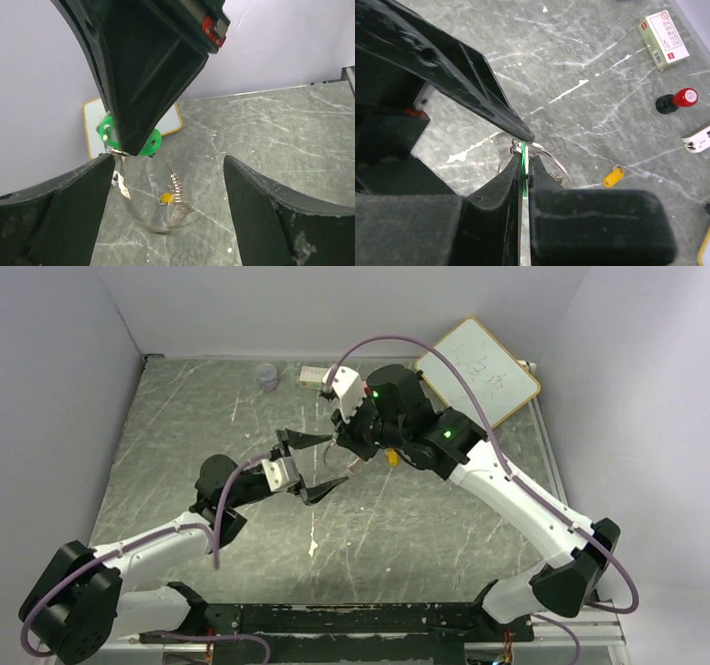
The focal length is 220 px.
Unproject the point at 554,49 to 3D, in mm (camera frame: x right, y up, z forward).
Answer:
(38, 175, 461)

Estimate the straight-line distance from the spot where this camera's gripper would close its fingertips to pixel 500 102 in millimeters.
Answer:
42

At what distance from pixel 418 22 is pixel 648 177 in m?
0.47

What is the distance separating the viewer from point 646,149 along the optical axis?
456 millimetres

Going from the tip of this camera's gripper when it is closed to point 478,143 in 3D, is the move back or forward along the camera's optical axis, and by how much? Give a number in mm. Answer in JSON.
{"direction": "forward", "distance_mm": 275}

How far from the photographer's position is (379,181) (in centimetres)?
14.6

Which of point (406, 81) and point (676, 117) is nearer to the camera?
point (406, 81)

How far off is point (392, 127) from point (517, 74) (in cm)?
32.7

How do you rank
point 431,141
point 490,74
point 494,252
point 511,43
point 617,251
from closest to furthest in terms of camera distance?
point 617,251 → point 494,252 → point 490,74 → point 431,141 → point 511,43

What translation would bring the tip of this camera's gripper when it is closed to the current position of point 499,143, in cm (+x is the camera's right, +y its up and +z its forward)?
(-7.1, -0.7, 27.9)

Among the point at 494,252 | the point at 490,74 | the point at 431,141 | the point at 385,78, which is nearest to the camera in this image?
the point at 494,252

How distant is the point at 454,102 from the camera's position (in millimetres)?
428

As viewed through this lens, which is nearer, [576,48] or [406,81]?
[406,81]

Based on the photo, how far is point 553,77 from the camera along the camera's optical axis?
454mm

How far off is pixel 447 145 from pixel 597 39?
38.5 centimetres

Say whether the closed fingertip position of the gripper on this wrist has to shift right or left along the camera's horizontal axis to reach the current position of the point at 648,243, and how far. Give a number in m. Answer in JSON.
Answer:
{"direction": "right", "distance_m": 0.019}

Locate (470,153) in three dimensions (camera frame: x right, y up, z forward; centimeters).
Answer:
(-12.7, -4.3, 42.1)

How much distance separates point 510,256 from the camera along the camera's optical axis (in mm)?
76

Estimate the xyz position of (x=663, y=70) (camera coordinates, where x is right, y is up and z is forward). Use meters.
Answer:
(0.282, 0.135, 0.480)

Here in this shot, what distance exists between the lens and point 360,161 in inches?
5.67

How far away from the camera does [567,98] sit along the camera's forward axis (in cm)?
45.2

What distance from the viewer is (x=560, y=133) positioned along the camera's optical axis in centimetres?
44.2

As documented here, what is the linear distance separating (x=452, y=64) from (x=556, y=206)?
0.10 m

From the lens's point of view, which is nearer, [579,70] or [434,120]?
[434,120]

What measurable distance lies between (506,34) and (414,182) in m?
0.38

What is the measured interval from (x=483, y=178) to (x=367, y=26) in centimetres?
35.6

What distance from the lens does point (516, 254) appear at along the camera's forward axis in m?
0.08
